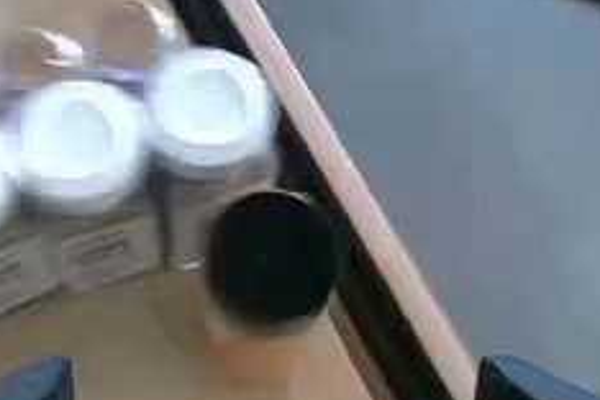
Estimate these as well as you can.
1. Can the hand, opened 0.03 m, get around the black lid at (273, 247)?
No.
2. Give the depth of the black lid at (273, 247) relative to the camera. (Unit: m) Number only.
0.264
